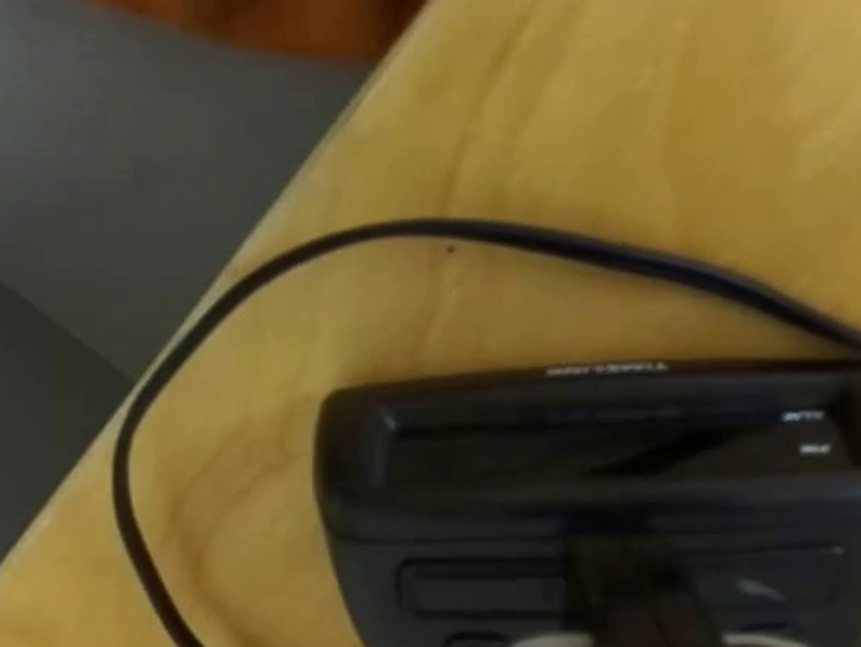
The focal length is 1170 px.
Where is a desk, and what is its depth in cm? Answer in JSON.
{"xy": [772, 103], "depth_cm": 19.0}
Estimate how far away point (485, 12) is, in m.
0.19
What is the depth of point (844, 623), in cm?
19.1
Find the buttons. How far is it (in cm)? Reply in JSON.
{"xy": [484, 588], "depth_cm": 19.3}
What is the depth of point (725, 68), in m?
0.19
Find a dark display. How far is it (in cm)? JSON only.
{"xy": [613, 450], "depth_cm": 19.7}
